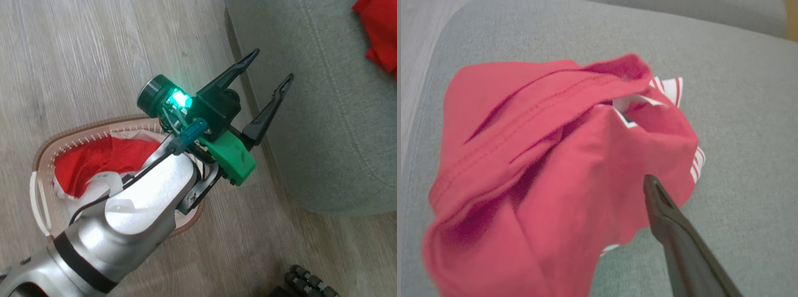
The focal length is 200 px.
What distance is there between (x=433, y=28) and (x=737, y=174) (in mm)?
998

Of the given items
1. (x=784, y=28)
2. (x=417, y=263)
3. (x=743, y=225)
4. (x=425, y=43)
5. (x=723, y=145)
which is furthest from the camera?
(x=425, y=43)

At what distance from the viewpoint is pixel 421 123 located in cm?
22.9

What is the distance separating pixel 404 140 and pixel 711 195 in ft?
2.29

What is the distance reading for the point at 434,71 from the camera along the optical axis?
262 millimetres

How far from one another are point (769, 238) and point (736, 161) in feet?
0.35

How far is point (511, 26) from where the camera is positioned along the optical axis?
317mm

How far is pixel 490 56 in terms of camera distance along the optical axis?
0.28 m

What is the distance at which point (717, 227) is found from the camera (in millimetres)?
251

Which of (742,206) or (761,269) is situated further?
(742,206)

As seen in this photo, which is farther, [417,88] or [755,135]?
[417,88]

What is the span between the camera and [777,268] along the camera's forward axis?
0.24 meters

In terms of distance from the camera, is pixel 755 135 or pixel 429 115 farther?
pixel 755 135

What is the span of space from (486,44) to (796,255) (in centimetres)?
50.9

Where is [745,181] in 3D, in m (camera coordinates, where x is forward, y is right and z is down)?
(0.295, 0.211, 0.048)

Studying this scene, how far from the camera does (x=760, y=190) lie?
293 millimetres

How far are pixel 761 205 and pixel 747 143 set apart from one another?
95 mm

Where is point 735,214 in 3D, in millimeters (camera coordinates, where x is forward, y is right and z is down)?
(267, 178, 87)

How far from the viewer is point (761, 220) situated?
27.2cm

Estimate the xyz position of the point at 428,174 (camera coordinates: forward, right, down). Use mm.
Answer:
(202, -169, 26)

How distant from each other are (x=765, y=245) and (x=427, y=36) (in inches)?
40.85

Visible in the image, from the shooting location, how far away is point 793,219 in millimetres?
280

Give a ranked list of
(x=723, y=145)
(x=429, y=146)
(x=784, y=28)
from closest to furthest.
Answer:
(x=429, y=146)
(x=723, y=145)
(x=784, y=28)
